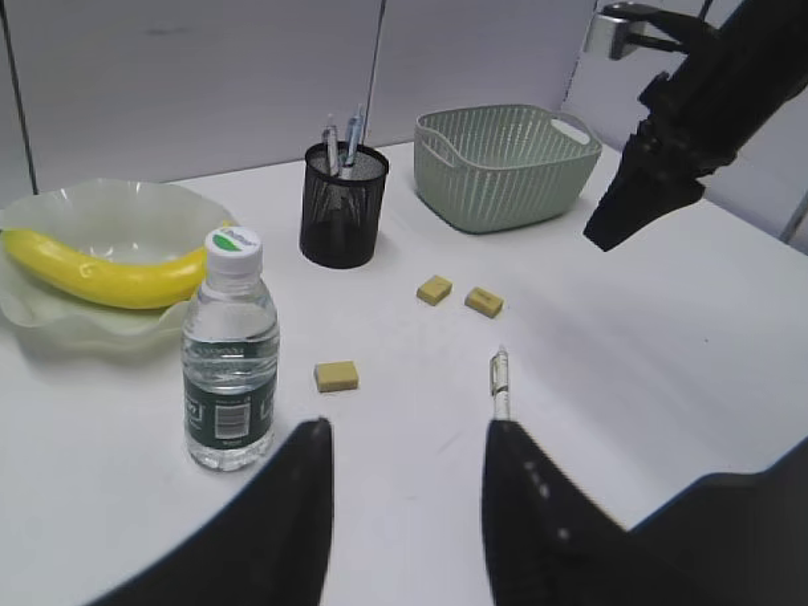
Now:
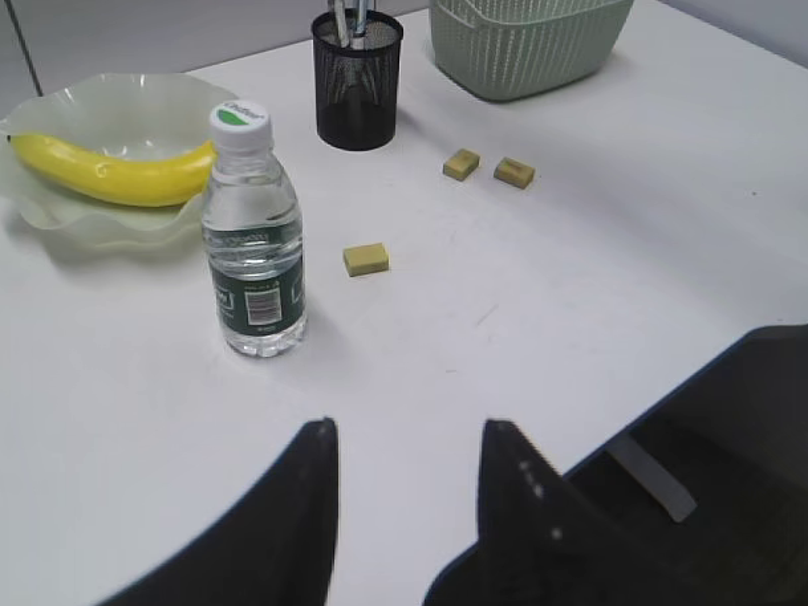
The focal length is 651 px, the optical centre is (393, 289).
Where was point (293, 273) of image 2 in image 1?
[266, 390]
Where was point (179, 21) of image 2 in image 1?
[180, 136]
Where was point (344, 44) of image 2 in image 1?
[333, 172]
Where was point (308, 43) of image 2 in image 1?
[299, 164]
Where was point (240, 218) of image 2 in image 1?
[221, 332]
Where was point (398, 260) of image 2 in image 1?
[367, 379]
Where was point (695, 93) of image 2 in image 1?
[653, 241]
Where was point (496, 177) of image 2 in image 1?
[467, 304]
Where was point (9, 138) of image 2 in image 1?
[0, 232]
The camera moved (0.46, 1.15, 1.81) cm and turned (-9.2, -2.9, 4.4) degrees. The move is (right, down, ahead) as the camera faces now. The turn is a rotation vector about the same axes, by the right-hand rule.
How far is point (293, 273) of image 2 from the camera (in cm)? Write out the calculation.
Match in image 1: (266, 390)
Lens distortion: small
Without the rotation = (266, 390) rotated by (9.2, 2.9, -4.4) degrees = (305, 292)
Disparity in y = 292 - 273 = 19 px
Pixels from centre = 292 - 289 = 3 px
Depth = (focal length × move down - pixels from centre × move ahead) / disparity = (651 × 1.15 - 3 × 1.81) / 19 = (748.65 - 5.43) / 19 = 743.22 / 19 = 39.1 cm
